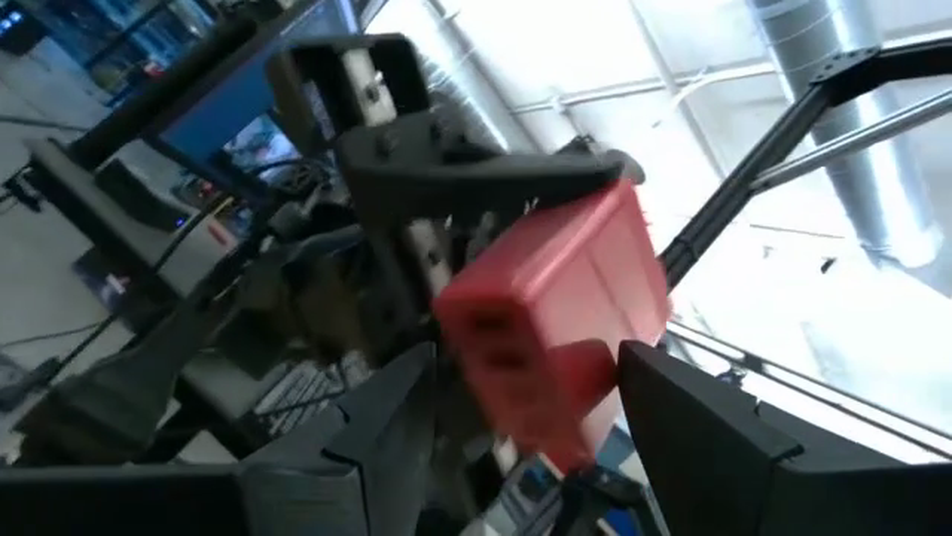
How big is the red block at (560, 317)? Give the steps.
Physical size ≈ 5.5 cm
Opposite edges: (522, 219), (605, 434)
Size in the image = √((605 - 522)² + (434 - 219)²) = 230 px
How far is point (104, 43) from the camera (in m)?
4.358
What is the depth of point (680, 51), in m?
2.584
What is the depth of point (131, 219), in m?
0.794
